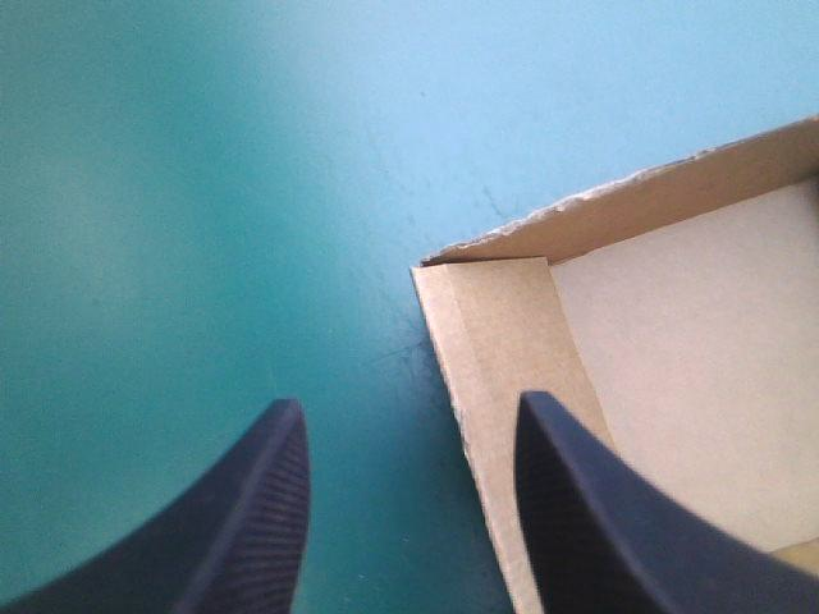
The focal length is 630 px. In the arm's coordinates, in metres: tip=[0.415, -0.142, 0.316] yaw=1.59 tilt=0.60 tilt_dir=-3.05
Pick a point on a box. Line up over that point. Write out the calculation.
Box: pixel (653, 299)
Where the gripper would land: (433, 431)
Gap right in the image ≈ 0.113 m
Gap up in the image ≈ 0.062 m
Image right, in the arm's axes = (cos(yaw), sin(yaw)) = (cos(1.59), sin(1.59)) = (-0.019, 1.000)
Image up, in the arm's axes = (-sin(yaw), cos(yaw)) = (-1.000, -0.019)
Move = gap right × image right + gap up × image up = 0.113 × (-0.019, 1.000) + 0.062 × (-1.000, -0.019) = (-0.064, 0.112) m
Goal = tip + move = (0.415, -0.142) + (-0.064, 0.112) = (0.351, -0.030) m
Distance to move = √((-0.064)² + 0.112²) = 0.129 m
Lined up already (within 0.02 m)? 0.129 ≥ 0.02, so no
